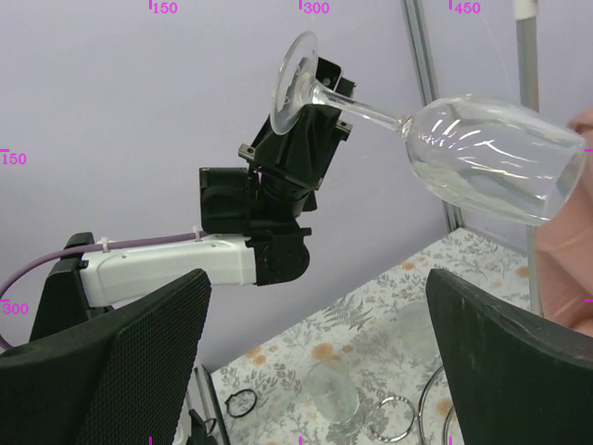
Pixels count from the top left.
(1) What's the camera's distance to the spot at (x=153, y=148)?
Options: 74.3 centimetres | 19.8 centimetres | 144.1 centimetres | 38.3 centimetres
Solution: 74.3 centimetres
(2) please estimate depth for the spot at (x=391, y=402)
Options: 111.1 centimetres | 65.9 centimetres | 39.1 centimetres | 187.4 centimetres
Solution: 65.9 centimetres
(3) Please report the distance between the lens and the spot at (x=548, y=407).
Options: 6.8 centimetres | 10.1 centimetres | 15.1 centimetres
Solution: 6.8 centimetres
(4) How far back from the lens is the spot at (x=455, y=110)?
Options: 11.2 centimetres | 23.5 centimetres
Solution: 23.5 centimetres
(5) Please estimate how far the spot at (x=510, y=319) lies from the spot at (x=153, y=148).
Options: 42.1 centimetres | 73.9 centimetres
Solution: 73.9 centimetres
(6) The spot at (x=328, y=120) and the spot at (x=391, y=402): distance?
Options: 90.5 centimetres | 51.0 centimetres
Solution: 51.0 centimetres
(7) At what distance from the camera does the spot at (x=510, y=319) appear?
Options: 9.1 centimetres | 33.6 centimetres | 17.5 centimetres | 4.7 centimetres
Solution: 9.1 centimetres
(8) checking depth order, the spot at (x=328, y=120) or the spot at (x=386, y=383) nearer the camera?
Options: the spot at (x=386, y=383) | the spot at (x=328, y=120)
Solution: the spot at (x=328, y=120)
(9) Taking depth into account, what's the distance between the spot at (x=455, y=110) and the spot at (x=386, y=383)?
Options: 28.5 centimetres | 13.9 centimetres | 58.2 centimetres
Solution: 58.2 centimetres
